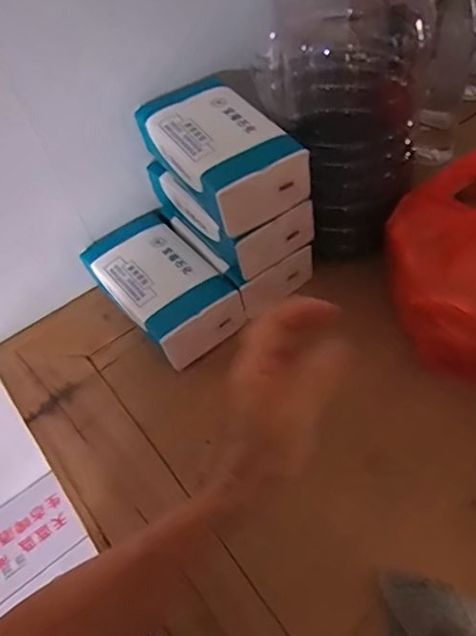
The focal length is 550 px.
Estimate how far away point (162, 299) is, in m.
0.529
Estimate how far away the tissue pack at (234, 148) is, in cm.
50.6
